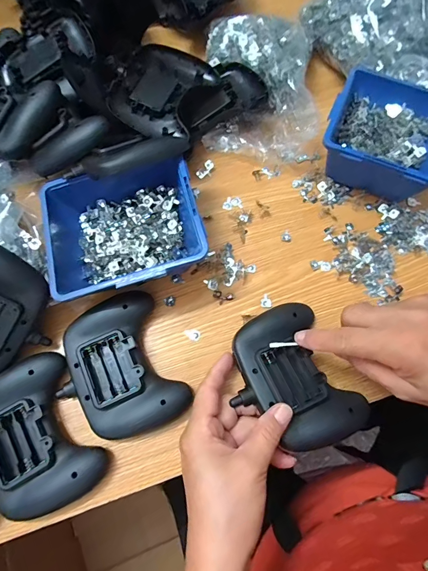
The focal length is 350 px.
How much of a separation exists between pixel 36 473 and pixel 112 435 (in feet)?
0.206

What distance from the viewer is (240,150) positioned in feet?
1.290

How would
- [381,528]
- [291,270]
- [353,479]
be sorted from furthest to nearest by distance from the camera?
1. [353,479]
2. [291,270]
3. [381,528]

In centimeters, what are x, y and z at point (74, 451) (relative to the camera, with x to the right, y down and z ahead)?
(-11.8, 14.0, 29.4)

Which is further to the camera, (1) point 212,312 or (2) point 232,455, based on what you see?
(1) point 212,312

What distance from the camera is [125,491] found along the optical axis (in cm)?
29.1

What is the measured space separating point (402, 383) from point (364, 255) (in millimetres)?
156

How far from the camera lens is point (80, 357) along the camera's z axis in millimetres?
304

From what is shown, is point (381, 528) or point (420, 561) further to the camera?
point (381, 528)

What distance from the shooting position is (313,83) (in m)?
0.443

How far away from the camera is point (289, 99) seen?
0.369 meters

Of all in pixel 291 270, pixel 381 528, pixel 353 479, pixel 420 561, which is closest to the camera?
pixel 420 561

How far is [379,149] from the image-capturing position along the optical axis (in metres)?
0.390

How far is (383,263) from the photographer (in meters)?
0.355

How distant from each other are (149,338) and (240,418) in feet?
0.362

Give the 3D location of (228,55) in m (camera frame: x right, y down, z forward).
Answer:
(0.016, -0.263, 0.397)

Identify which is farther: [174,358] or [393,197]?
[393,197]

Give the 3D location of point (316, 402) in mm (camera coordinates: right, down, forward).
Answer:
(86, 97, 289)

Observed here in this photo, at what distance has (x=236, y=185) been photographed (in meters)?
0.387

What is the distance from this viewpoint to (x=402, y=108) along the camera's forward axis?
38.8 cm

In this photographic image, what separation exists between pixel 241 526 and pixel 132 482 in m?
0.111

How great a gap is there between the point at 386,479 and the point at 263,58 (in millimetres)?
488

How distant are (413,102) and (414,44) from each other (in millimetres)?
65
